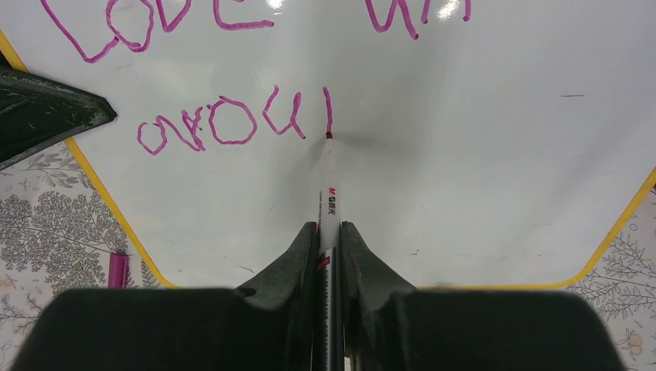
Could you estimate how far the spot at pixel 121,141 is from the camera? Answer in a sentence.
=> The camera is separated from the spot at pixel 121,141 by 19.0 centimeters.
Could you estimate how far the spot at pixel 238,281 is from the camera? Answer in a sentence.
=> The camera is separated from the spot at pixel 238,281 by 27.8 centimeters.
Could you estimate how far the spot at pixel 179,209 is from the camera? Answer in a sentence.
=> The camera is separated from the spot at pixel 179,209 by 22.4 centimeters.
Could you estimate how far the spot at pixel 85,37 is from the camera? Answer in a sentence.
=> The camera is separated from the spot at pixel 85,37 by 15.3 centimeters.
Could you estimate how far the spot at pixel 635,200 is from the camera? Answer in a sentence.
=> The camera is separated from the spot at pixel 635,200 by 20.7 centimeters.
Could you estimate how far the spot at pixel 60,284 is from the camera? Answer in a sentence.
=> The camera is separated from the spot at pixel 60,284 by 32.1 centimeters.
